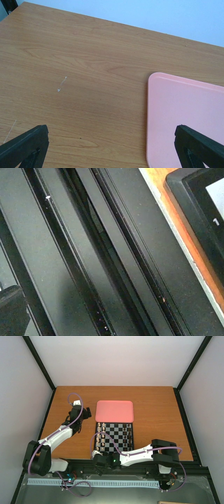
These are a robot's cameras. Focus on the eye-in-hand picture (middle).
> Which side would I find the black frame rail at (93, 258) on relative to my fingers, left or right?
left
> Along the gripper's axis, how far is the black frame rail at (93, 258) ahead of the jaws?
3.2 centimetres
